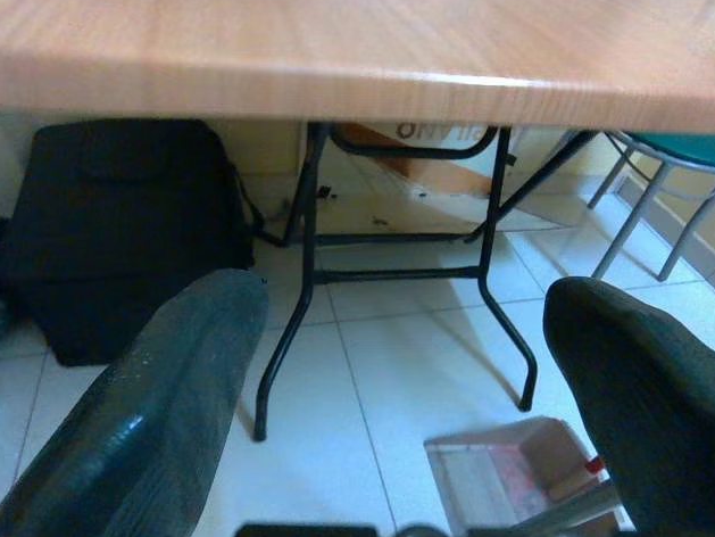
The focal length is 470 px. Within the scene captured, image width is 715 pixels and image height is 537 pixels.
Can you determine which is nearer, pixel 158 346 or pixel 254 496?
pixel 158 346

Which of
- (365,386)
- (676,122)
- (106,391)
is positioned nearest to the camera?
(106,391)

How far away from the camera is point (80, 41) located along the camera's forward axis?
0.17 meters

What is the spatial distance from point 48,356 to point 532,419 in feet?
2.88

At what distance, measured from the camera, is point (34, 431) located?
2.451 ft

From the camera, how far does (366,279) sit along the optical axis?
829mm

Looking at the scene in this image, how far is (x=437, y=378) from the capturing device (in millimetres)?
916

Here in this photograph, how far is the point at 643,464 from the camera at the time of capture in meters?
0.07

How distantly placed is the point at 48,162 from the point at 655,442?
1037 millimetres

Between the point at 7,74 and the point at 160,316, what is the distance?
0.15 meters

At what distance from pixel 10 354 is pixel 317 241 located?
1.923 ft

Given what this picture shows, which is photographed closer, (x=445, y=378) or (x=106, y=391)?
(x=106, y=391)

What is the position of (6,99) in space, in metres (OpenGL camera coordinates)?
(-0.133, 0.064, -0.175)

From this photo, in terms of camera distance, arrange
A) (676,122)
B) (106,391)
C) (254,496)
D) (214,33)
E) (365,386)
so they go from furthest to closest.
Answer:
(365,386) → (254,496) → (676,122) → (214,33) → (106,391)

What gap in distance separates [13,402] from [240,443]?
0.39m

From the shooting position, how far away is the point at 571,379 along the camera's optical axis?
0.09m

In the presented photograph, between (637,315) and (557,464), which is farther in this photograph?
(557,464)

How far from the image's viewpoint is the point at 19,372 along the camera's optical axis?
81.2cm

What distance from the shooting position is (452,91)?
213 mm

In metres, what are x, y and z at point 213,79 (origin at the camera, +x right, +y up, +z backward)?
(-0.058, 0.076, -0.184)

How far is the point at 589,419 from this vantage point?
8.5 cm

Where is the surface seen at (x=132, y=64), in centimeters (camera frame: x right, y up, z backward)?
(-8.5, 7.7, -17.4)

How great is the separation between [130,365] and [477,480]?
827 millimetres
